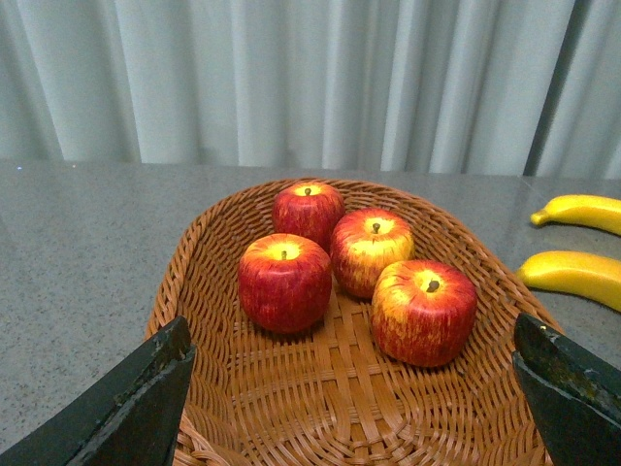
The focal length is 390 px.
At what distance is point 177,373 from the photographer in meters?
0.087

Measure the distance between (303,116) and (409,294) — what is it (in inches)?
18.77

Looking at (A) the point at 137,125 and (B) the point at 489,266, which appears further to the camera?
(A) the point at 137,125

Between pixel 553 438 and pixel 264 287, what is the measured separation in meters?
0.193

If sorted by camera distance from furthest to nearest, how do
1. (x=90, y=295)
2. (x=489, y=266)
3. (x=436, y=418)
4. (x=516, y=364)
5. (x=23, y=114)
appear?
(x=23, y=114), (x=90, y=295), (x=489, y=266), (x=436, y=418), (x=516, y=364)

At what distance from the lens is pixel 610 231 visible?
47.5cm

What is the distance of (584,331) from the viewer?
324mm

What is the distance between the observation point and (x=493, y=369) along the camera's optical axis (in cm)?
24.5

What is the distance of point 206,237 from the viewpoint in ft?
1.091

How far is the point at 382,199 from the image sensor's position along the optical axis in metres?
0.405

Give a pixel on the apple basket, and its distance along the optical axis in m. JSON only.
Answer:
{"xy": [193, 253], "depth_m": 0.305}

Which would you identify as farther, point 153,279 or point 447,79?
point 447,79

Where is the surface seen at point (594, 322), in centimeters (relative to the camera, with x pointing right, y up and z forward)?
(24.7, -7.3, 33.4)

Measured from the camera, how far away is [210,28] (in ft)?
1.927

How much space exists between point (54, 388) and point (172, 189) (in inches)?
13.64

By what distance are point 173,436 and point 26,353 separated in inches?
10.74

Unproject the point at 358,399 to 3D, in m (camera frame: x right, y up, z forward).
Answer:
(0.031, -0.103, 0.247)

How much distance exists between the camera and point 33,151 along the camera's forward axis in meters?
0.694
